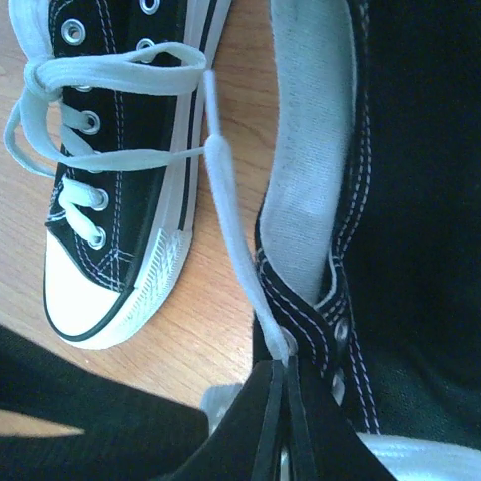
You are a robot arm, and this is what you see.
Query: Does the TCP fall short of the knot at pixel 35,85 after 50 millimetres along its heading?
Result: Yes
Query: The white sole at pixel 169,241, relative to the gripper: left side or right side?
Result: left
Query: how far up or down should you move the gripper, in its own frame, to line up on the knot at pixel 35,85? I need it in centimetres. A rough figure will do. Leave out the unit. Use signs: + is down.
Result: -6
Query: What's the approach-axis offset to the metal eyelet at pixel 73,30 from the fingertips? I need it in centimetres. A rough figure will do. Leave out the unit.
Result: 10
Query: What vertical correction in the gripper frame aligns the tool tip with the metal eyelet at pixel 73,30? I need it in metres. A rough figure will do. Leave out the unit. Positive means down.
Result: -0.08
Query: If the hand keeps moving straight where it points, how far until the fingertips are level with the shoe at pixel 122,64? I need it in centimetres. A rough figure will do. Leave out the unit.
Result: 7
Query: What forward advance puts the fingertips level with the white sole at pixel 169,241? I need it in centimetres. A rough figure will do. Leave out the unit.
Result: 9
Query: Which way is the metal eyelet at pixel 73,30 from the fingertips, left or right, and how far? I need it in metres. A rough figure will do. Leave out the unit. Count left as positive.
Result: 0.09
